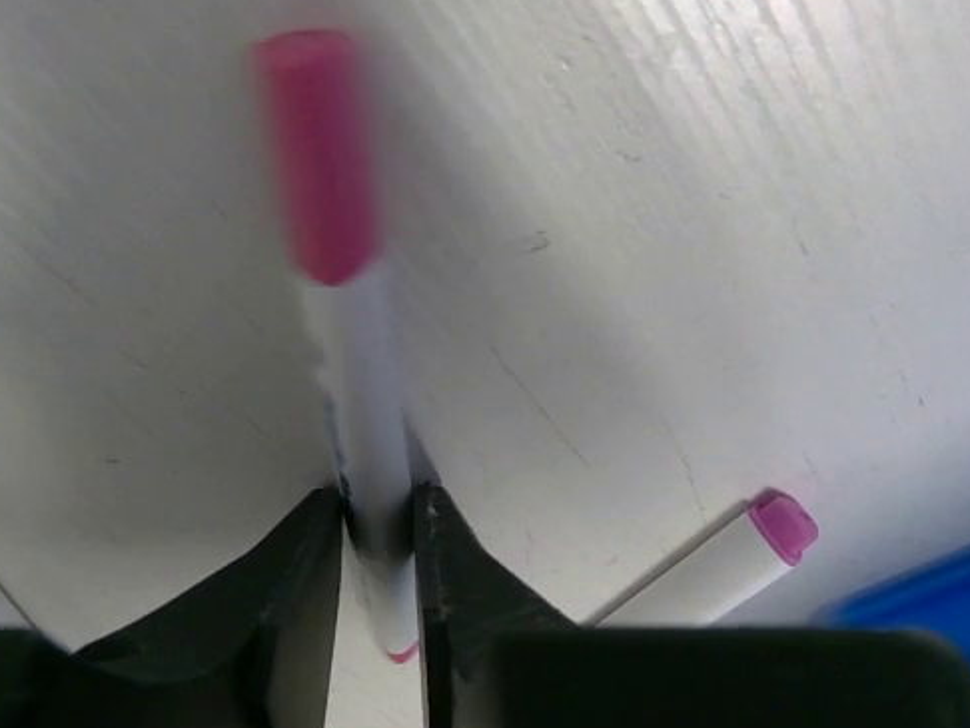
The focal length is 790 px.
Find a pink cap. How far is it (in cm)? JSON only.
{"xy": [306, 68], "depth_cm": 9.5}
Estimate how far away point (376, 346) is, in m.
0.122
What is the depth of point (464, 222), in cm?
11.2
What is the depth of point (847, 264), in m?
0.117
